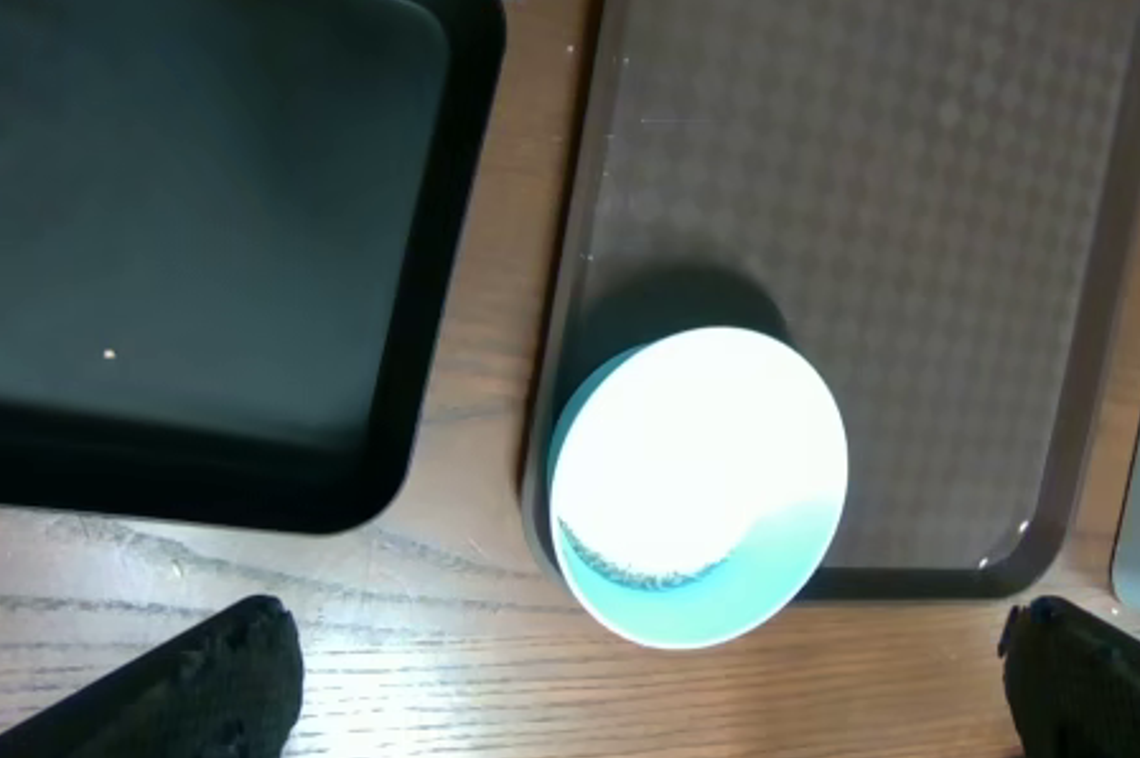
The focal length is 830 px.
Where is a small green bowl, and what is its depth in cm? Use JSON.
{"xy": [701, 489], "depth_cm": 33.7}
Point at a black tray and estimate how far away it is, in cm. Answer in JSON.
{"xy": [110, 194], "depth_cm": 25.2}
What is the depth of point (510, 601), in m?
0.324
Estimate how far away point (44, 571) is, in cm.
25.8
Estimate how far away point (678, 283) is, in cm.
33.4
